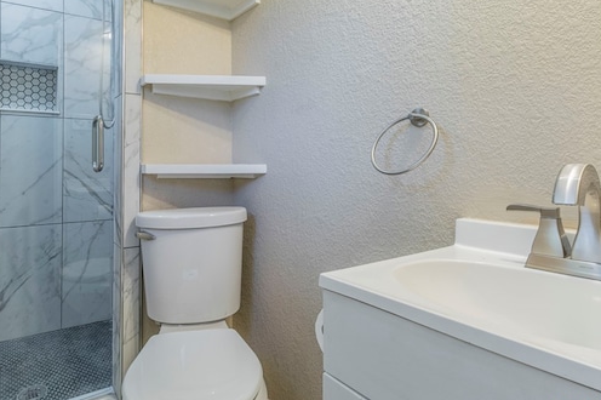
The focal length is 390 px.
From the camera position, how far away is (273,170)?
1.45 meters

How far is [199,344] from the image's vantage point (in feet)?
4.11

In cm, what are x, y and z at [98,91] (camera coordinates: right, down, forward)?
(-108, -58, 199)

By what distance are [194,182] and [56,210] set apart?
949mm

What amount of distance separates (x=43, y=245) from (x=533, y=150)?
2.19m

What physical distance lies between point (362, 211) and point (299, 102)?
444mm

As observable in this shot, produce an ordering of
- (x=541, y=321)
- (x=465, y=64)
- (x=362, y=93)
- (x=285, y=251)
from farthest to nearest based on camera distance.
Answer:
(x=285, y=251) → (x=362, y=93) → (x=465, y=64) → (x=541, y=321)

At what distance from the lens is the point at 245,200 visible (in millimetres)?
1620

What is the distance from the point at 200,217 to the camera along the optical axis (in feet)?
4.47

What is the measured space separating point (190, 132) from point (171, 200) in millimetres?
292

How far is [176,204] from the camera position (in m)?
1.56

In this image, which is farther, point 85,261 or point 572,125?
point 85,261

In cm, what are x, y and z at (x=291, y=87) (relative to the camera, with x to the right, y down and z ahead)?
(-3, -39, 135)

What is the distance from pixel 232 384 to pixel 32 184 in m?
1.59

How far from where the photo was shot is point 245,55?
62.2 inches

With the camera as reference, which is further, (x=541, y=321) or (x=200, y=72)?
(x=200, y=72)

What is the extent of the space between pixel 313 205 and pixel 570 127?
71 cm

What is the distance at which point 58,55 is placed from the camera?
1.92 metres

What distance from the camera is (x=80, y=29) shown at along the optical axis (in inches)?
77.3

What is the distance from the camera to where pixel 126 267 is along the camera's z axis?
4.83 feet

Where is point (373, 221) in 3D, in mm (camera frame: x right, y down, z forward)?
(199, 57, 1099)

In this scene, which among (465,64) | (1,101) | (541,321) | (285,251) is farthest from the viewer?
(1,101)

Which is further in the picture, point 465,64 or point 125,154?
point 125,154
